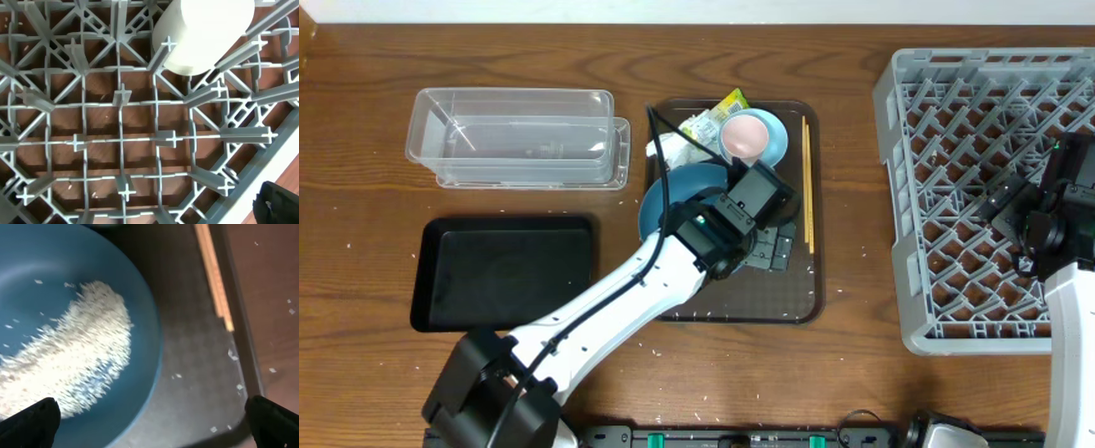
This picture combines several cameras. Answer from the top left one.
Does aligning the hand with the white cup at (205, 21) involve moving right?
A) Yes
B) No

A

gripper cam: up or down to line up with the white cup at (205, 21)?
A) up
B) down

A

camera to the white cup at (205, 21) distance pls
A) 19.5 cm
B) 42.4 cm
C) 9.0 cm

A

